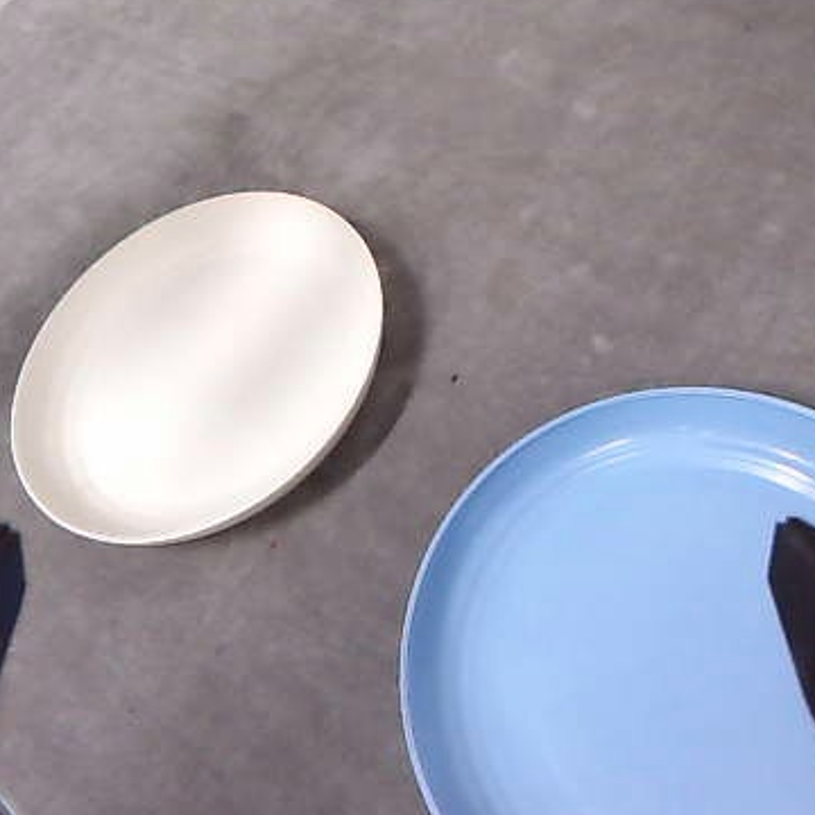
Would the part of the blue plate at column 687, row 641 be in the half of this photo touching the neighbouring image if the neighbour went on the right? yes
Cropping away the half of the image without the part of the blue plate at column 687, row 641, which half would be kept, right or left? right
